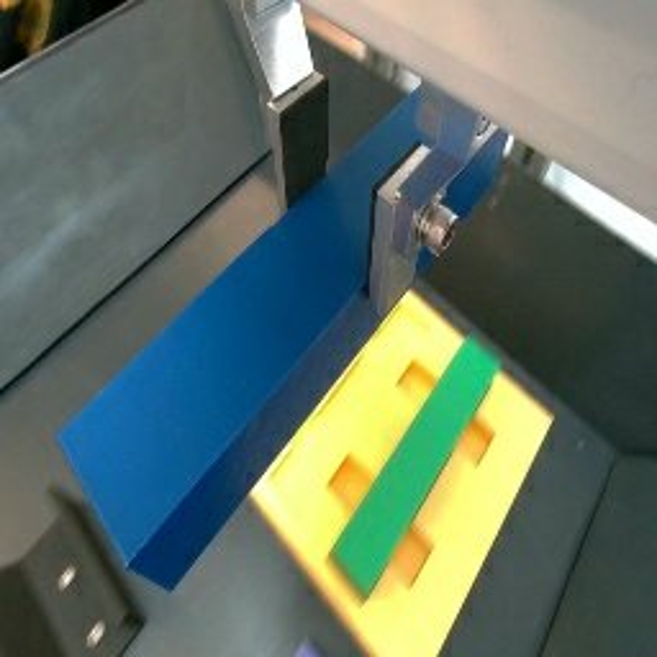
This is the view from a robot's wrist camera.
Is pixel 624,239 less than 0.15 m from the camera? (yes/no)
No.
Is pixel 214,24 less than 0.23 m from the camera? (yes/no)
No.
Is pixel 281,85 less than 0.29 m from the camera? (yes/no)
Yes.
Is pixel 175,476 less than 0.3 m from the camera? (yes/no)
Yes.
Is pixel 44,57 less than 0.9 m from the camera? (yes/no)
Yes.
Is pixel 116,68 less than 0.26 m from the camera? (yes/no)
No.
